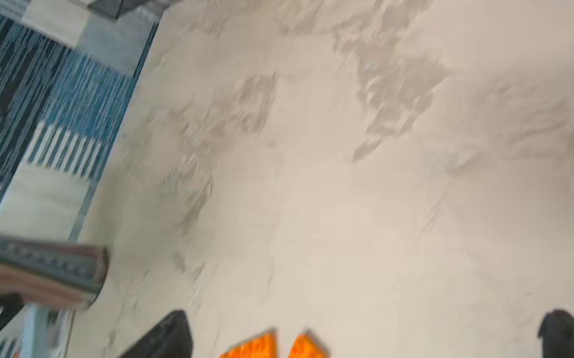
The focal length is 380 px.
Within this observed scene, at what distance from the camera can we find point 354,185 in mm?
348

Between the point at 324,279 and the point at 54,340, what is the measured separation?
0.470 m

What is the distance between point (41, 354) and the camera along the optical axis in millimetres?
623

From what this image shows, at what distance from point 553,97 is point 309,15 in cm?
32.0

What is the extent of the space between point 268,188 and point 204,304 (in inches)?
5.24

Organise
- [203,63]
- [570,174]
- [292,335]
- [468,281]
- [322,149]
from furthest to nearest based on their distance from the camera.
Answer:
[203,63] > [322,149] > [292,335] > [468,281] > [570,174]

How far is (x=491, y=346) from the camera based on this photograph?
234 mm

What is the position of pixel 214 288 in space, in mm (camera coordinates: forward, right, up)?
(451, -71, -106)

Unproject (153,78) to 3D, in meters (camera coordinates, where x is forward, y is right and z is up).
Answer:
(0.752, -0.238, 0.179)

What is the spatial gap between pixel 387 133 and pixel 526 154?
124 mm

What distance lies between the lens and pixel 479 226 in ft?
0.835

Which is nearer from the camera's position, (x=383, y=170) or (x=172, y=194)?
(x=383, y=170)

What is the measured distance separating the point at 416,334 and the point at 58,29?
80.2cm

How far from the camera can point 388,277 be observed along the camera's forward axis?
0.299 metres

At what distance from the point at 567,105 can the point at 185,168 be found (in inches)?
18.92

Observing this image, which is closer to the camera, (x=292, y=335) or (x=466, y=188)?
(x=466, y=188)

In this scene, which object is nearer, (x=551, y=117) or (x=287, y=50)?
(x=551, y=117)

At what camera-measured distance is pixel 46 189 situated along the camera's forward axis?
77.7 centimetres

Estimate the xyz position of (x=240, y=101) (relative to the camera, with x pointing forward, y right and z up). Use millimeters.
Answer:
(525, -58, 100)

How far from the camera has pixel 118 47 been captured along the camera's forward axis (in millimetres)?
842

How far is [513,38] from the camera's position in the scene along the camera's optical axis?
26.6cm

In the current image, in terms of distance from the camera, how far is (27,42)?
2.451 feet

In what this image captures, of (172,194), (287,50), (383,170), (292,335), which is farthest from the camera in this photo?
(172,194)
